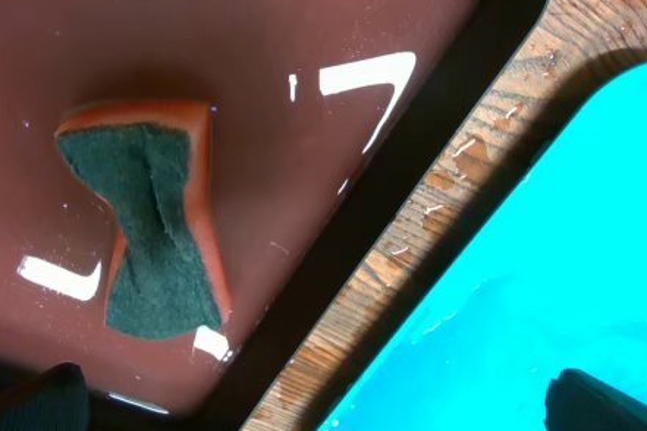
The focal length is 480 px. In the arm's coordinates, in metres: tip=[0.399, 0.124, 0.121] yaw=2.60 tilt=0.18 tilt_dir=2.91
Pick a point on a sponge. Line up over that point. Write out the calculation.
Sponge: at (132, 145)
Going straight down, the gripper lands at: (268, 190)
Offset right in the image ≈ -0.048 m
Offset up in the image ≈ 0.029 m
Image right, in the arm's axes = (cos(yaw), sin(yaw)) = (cos(2.60), sin(2.60)) = (-0.857, 0.516)
Image up, in the arm's axes = (-sin(yaw), cos(yaw)) = (-0.516, -0.857)
Move = offset right × image right + offset up × image up = -0.048 × (-0.857, 0.516) + 0.029 × (-0.516, -0.857) = (0.026, -0.050) m
New position = tip + move = (0.399, 0.124) + (0.026, -0.050) = (0.425, 0.074) m
Distance to move = √(0.026² + (-0.050)²) = 0.056 m
Lined up before moving (within 0.02 m)? 0.056 ≥ 0.02, so no
